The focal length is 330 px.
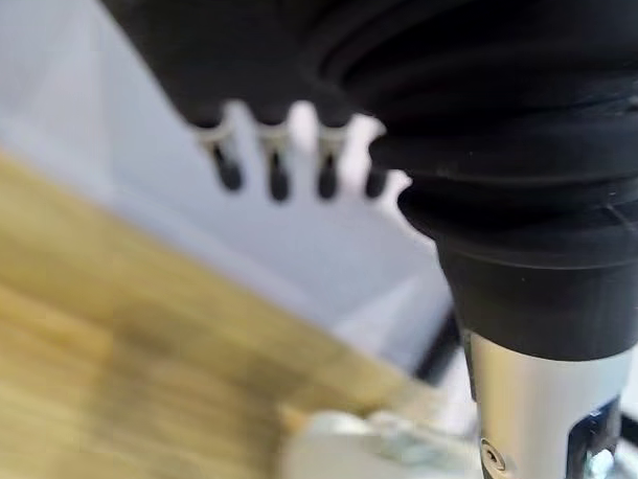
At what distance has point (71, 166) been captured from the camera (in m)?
0.27

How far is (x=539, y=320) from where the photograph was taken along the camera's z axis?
7.8 cm

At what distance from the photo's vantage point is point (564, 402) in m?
0.09

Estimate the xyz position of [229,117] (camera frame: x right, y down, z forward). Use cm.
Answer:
(-3.4, -4.6, 12.8)

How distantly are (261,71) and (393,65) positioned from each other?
39 mm

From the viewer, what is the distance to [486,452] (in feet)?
0.37

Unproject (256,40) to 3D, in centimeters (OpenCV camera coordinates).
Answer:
(-1.4, -4.6, 7.8)

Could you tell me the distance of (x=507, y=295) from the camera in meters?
0.08

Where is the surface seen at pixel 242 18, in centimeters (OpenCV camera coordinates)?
(-1.6, -4.7, 7.2)

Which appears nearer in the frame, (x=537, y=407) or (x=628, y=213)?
(x=628, y=213)

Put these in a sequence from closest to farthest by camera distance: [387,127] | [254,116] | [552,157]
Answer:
1. [552,157]
2. [387,127]
3. [254,116]

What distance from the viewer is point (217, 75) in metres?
0.09

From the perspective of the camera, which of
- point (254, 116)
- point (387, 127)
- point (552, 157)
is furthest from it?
point (254, 116)

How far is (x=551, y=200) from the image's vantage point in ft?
0.20

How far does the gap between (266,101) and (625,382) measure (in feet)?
0.42

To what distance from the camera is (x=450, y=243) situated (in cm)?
7.5

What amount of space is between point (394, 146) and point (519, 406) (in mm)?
82

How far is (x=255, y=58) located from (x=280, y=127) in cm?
4.2

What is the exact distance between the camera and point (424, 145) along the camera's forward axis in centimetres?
6.6

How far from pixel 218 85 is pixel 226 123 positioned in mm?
30

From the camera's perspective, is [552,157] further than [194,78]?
No

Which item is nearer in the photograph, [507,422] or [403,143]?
[403,143]
